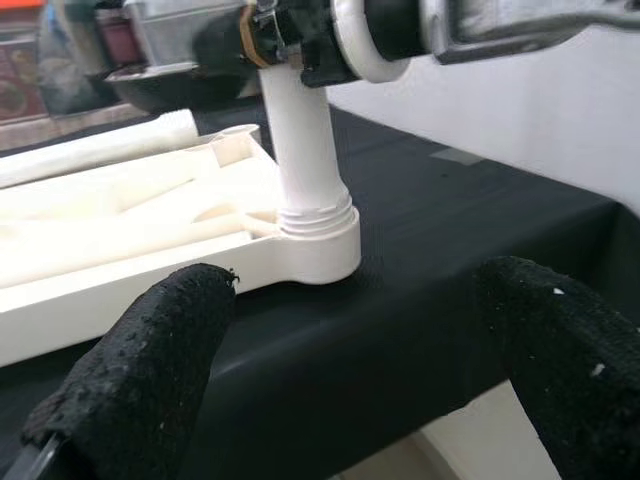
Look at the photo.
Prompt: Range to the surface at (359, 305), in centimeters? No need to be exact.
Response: 25 cm

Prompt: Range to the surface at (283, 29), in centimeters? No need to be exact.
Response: 17 cm

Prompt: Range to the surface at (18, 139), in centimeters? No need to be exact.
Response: 110 cm

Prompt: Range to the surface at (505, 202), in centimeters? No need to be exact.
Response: 34 cm

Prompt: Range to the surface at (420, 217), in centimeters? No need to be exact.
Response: 34 cm

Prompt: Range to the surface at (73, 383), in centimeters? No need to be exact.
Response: 6 cm

